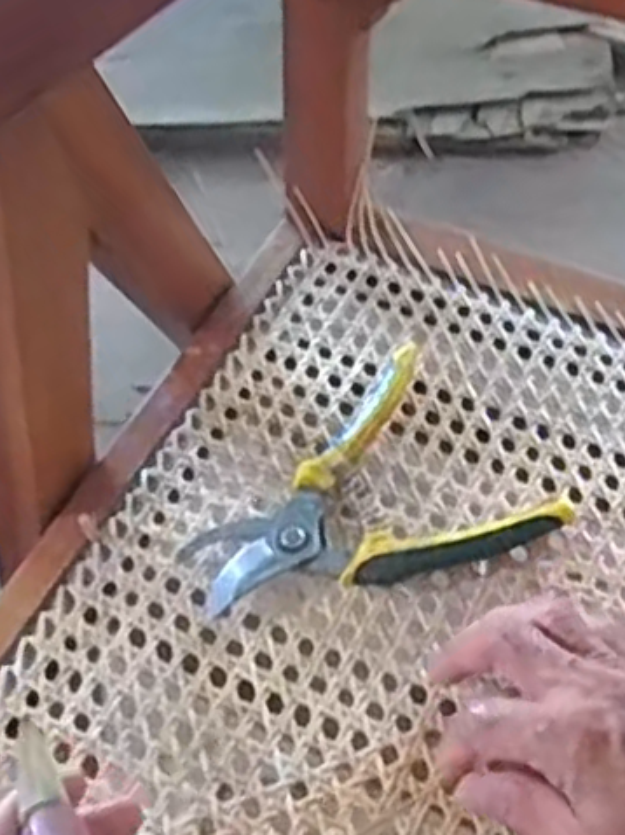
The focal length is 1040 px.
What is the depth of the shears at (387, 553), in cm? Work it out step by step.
Edges: (183, 556), (415, 342)
Physical size parallel to the image plane ~ 16.6 cm
Size in pixels = sqrt((415 - 183)**2 + (556 - 342)**2) = 316 px
Depth = focal length * physical size / size in pixels = 1040 * 16.6 / 316 = 54.6 cm
